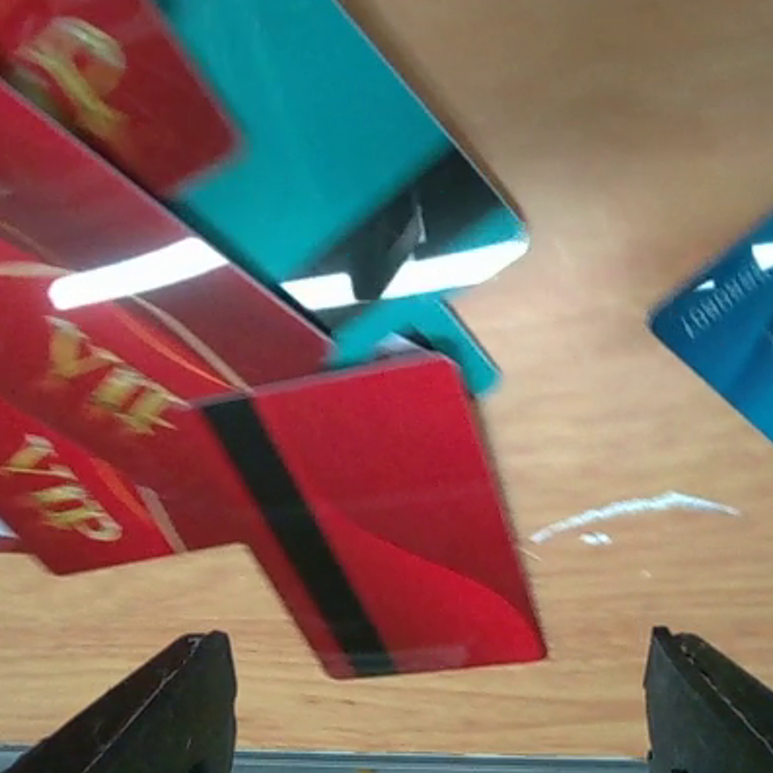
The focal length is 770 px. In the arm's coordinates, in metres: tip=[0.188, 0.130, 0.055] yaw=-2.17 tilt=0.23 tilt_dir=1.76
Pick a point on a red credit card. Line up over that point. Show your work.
Red credit card: pixel (57, 14)
Where the gripper would land: (485, 438)
Error right in the picture: about -0.058 m
Error up in the picture: about 0.068 m
Picture right, in the arm's axes = (cos(yaw), sin(yaw)) = (cos(-2.17), sin(-2.17)) = (-0.564, -0.826)
Picture up, in the arm's axes = (-sin(yaw), cos(yaw)) = (0.826, -0.564)
Move = error right * picture right + error up * picture up = -0.058 * (-0.564, -0.826) + 0.068 * (0.826, -0.564) = (0.089, 0.010) m
Goal = tip + move = (0.188, 0.130) + (0.089, 0.010) = (0.277, 0.140) m
Length of the move = sqrt(0.089^2 + 0.010^2) = 0.090 m
Already lined up (within 0.02 m)? 0.090 >= 0.02, so no
